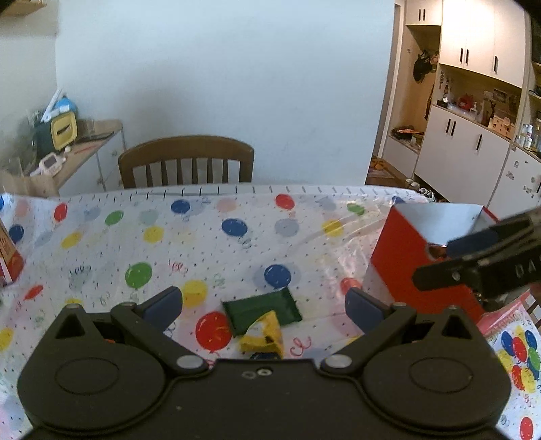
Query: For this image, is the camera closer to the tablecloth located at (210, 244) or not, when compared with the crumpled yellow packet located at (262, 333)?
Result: No.
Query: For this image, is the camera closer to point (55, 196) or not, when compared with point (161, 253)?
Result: No.
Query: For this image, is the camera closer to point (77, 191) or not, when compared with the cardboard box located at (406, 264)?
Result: No.
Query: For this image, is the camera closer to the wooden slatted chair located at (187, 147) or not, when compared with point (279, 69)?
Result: Yes.
